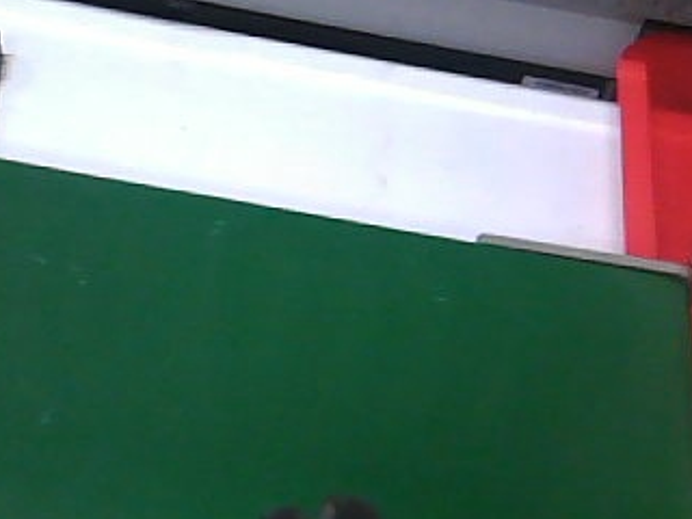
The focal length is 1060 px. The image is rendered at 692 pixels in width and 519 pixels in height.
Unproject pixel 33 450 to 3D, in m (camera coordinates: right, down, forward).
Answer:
(-0.090, 0.055, 0.303)

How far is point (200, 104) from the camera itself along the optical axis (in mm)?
504

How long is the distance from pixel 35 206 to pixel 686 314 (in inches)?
8.84

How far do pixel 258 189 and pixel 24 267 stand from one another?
0.491 feet

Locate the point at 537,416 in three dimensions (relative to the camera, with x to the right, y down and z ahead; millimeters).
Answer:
(60, 49, 333)

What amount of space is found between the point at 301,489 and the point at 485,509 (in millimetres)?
54

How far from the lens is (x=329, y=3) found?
0.530 m

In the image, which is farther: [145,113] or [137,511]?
[145,113]

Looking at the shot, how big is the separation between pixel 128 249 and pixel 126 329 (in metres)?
0.033

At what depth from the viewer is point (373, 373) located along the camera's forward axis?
336 mm

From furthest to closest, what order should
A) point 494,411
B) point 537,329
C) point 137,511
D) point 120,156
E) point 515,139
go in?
point 515,139
point 120,156
point 537,329
point 494,411
point 137,511

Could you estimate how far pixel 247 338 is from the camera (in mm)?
338

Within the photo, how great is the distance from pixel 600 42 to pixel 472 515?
0.959ft

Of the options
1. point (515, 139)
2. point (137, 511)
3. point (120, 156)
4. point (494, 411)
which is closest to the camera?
point (137, 511)

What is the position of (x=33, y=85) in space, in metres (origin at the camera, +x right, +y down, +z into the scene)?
(-0.146, -0.081, 0.498)

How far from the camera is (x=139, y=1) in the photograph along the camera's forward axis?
543 millimetres

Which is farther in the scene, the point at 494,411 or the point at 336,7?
the point at 336,7

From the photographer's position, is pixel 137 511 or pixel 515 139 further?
pixel 515 139

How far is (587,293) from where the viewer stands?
1.205ft

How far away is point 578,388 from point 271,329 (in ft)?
0.328

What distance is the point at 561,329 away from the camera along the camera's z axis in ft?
1.168

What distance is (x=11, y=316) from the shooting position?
0.331m

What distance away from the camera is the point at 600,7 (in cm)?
49.5
